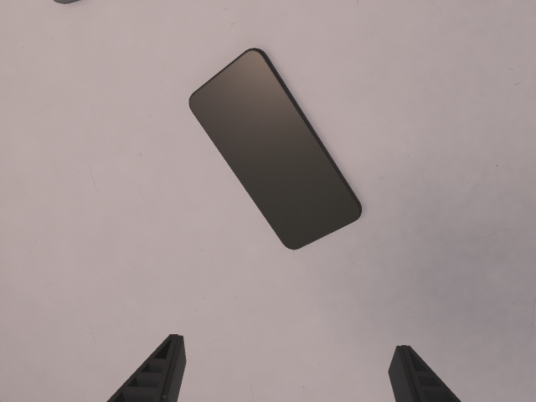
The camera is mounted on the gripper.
Say how far the tool tip is from the phone at (274, 151). No need to be exact. Tell me briefly.
Estimated at 168 millimeters.
Say how far the tool tip is from the point at (437, 330). No need to be exact. Tell me briefly.
Estimated at 216 millimeters.
Say how far the tool tip is from the point at (439, 162). No need to be exact. Tell me briefly.
Estimated at 183 millimeters.
